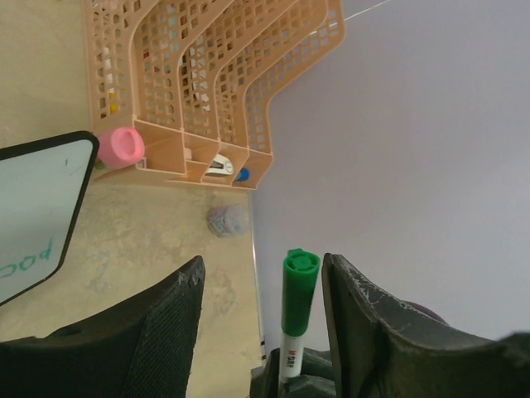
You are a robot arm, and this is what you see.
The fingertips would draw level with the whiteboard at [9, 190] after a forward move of 0.088 m.
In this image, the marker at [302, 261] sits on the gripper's right.
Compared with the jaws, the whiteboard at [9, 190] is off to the left.
